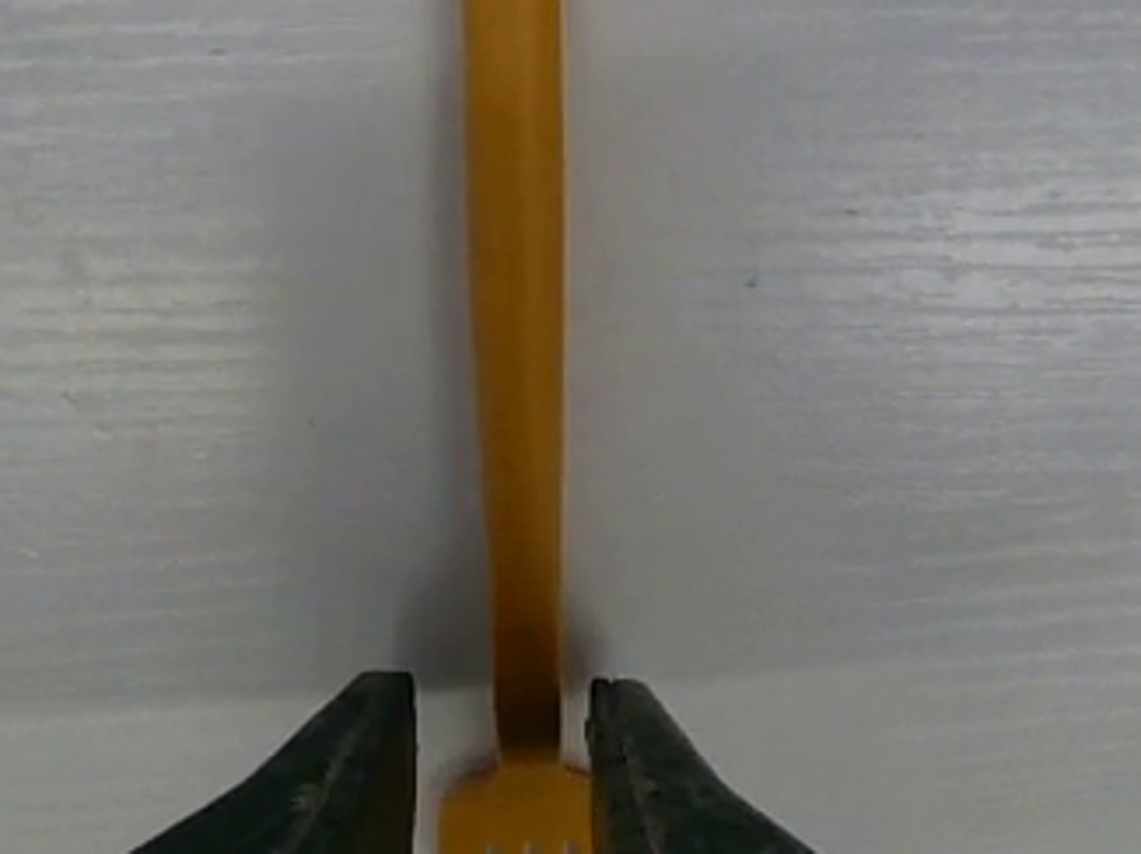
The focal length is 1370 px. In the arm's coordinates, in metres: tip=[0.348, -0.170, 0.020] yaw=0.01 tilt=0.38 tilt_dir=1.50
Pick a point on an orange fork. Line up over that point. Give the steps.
Orange fork: pixel (516, 820)
Going straight down, the gripper lands at: (498, 688)
Offset right in the picture ≈ 0.002 m
Offset up in the picture ≈ -0.019 m
Picture right, in the arm's axes = (cos(yaw), sin(yaw)) = (cos(0.01), sin(0.01)) = (1.000, 0.010)
Picture up, in the arm's axes = (-sin(yaw), cos(yaw)) = (-0.010, 1.000)
Move = offset right · picture right + offset up · picture up = 0.002 · (1.000, 0.010) + (-0.019) · (-0.010, 1.000) = (0.002, -0.019) m
Target = tip + move = (0.348, -0.170) + (0.002, -0.019) = (0.350, -0.189) m
Distance to move = √(0.002² + (-0.019)²) = 0.019 m
Already lined up (within 0.02 m)? 0.019 < 0.02, so yes
